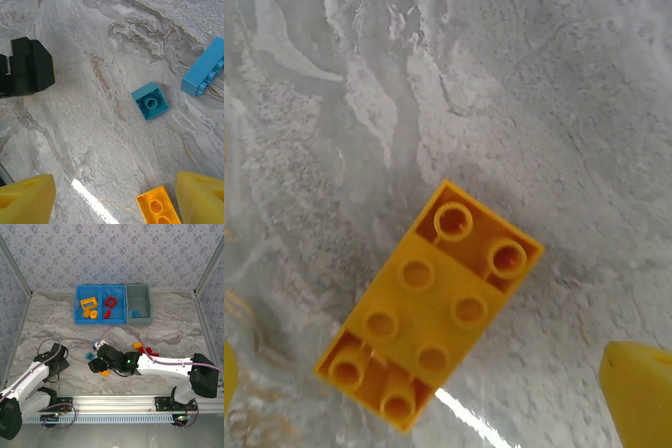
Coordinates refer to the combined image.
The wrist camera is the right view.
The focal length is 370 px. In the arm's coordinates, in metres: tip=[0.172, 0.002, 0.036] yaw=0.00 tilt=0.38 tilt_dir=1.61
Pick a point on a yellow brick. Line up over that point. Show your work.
Yellow brick: at (430, 302)
Where the gripper would land: (417, 358)
Offset right in the image ≈ 0.003 m
Offset up in the image ≈ 0.015 m
Image right, in the arm's axes = (cos(yaw), sin(yaw)) = (cos(0.00), sin(0.00)) = (1.000, 0.000)
Image up, in the arm's axes = (-sin(yaw), cos(yaw)) = (0.000, 1.000)
Move = offset right * image right + offset up * image up = 0.003 * (1.000, 0.000) + 0.015 * (0.000, 1.000) = (0.003, 0.015) m
Goal = tip + move = (0.172, 0.002) + (0.003, 0.015) = (0.175, 0.017) m
Length of the move = sqrt(0.003^2 + 0.015^2) = 0.015 m
Lined up to begin with (within 0.02 m)? 0.015 < 0.02, so yes
